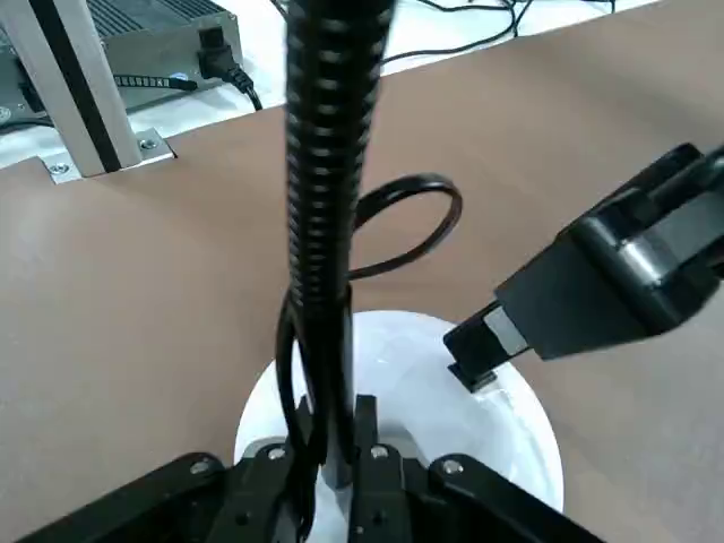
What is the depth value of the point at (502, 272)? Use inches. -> Around 11.1 inches.
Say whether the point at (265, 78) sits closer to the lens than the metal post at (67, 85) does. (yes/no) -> no
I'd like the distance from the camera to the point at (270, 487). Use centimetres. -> Approximately 9.3 centimetres.
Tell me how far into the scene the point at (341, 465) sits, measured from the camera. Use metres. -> Roughly 0.128 metres.
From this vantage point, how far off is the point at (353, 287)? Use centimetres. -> About 26.5 centimetres.
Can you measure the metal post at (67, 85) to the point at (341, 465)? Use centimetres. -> Looks like 27.6 centimetres.
